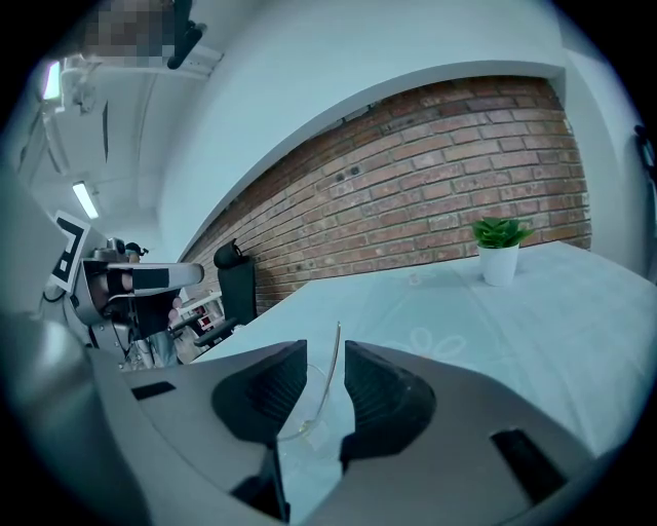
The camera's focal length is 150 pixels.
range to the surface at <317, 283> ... 77.9 cm.
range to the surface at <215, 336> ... 57.2 cm.
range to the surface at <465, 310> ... 24.5 cm.
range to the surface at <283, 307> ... 58.9 cm.
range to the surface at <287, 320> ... 47.9 cm.
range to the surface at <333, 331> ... 35.5 cm.
